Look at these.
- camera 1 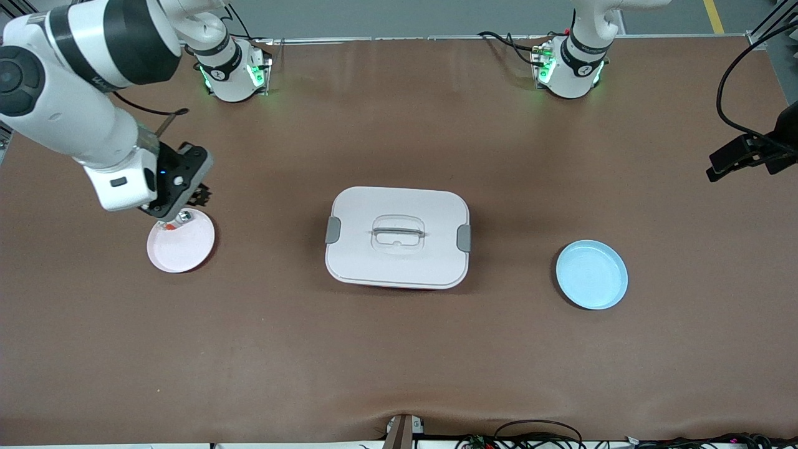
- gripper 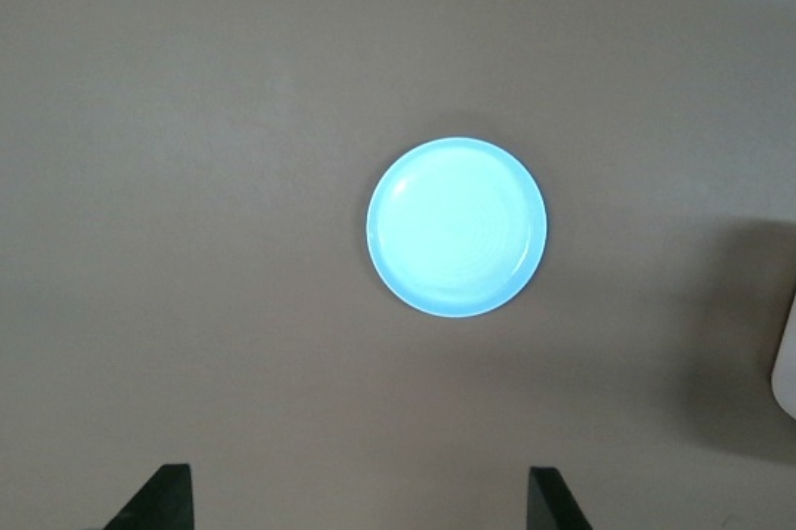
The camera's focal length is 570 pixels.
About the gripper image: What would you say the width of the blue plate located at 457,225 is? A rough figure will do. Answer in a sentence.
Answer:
The physical width of the blue plate located at 457,225 comes out to 19 centimetres.
